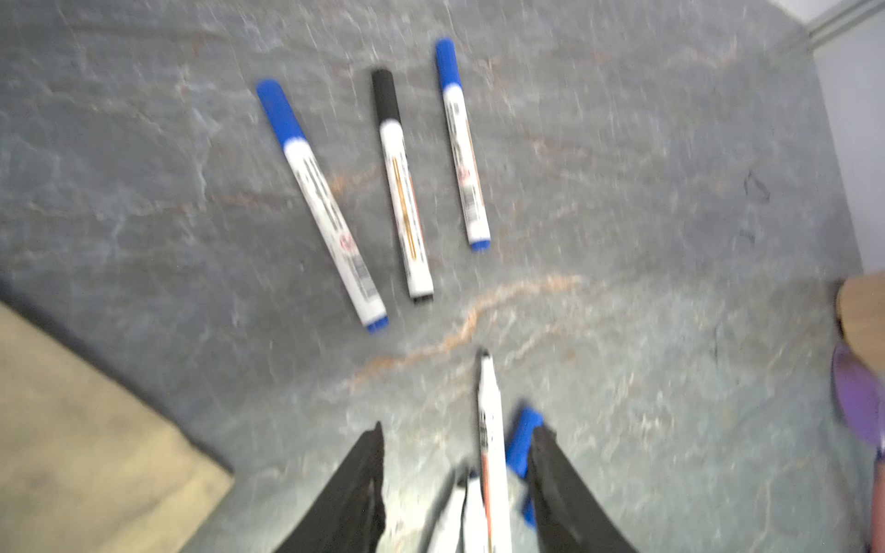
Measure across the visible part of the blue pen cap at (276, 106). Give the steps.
Actual size ≈ 3.4 cm
Edge pixels: (264, 79), (291, 138)
Size in pixels = √((291 − 264)² + (138 − 79)²) = 65 px
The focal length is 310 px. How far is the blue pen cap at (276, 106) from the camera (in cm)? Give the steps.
Depth = focal length × actual size / size in pixels = 310 × 3.4 / 65 = 16.2 cm
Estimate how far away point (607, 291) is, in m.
0.245
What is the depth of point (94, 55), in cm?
14.9
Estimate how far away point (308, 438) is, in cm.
15.7
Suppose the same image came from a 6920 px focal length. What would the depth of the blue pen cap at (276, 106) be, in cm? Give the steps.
Depth = focal length × actual size / size in pixels = 6920 × 3.4 / 65 = 362.0 cm
